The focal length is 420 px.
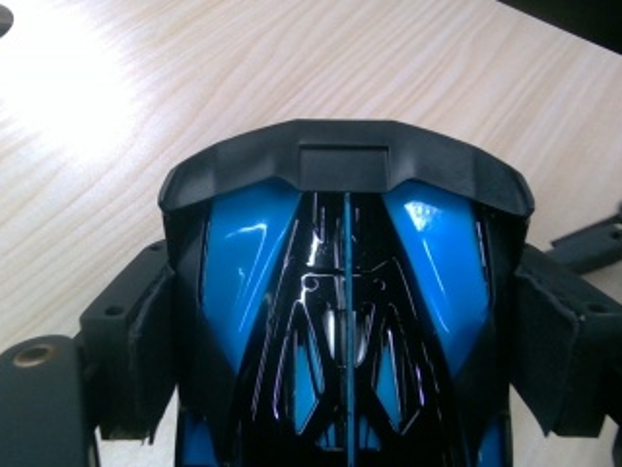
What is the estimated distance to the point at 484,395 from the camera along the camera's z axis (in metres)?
0.07

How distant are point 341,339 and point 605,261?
0.455 feet

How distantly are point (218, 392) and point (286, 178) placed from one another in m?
0.04

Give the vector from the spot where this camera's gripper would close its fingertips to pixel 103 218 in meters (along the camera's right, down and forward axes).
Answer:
(-0.101, -0.014, 0.077)

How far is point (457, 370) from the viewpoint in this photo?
75mm

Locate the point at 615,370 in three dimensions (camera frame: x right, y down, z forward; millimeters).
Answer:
(45, 20, 64)

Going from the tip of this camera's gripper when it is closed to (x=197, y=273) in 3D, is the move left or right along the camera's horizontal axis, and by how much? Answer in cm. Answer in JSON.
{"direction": "left", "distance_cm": 2.5}

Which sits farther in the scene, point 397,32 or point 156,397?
point 397,32

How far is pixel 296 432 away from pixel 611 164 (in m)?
0.23

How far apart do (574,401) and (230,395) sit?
2.20 inches

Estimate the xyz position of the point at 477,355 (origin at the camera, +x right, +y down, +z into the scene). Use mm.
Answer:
(29, 21, 75)

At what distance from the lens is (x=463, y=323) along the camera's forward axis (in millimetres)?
75

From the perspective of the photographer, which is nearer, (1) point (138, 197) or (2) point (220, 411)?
(2) point (220, 411)

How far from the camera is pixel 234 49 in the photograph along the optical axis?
255 mm

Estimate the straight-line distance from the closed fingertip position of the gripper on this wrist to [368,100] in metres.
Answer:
0.15

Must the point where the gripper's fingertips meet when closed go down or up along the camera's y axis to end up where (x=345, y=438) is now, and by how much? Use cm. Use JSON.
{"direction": "down", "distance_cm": 2.8}

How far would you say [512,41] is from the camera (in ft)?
0.90

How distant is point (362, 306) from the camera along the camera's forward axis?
0.07 metres

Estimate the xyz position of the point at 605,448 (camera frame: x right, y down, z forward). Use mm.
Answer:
(106, 77, 155)

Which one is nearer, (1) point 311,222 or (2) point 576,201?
(1) point 311,222

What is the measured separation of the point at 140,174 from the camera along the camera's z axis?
0.20 m

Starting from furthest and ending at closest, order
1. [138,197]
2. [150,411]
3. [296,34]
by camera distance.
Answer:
[296,34], [138,197], [150,411]

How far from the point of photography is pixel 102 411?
0.211 ft

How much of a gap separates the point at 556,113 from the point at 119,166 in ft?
0.79

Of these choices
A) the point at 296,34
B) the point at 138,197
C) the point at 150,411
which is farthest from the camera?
the point at 296,34

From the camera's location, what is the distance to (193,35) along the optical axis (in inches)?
10.23
